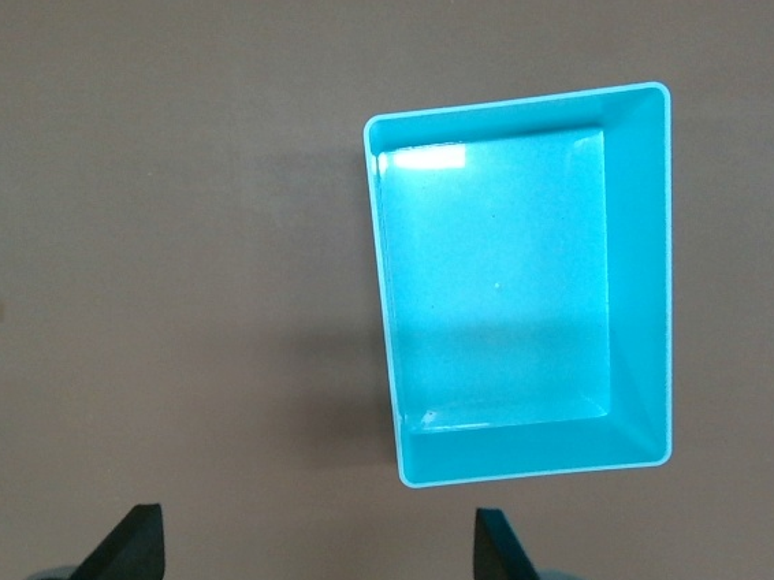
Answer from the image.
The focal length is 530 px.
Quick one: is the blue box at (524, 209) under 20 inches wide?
Yes.
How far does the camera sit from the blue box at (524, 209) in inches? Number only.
20.6
